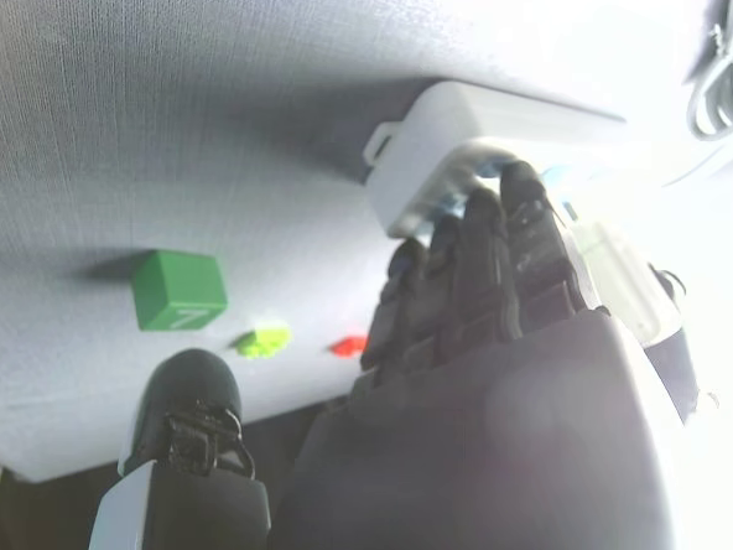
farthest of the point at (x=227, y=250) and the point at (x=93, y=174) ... The point at (x=227, y=250).
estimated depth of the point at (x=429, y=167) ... 8.1 inches.
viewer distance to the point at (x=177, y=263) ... 10.0 inches.
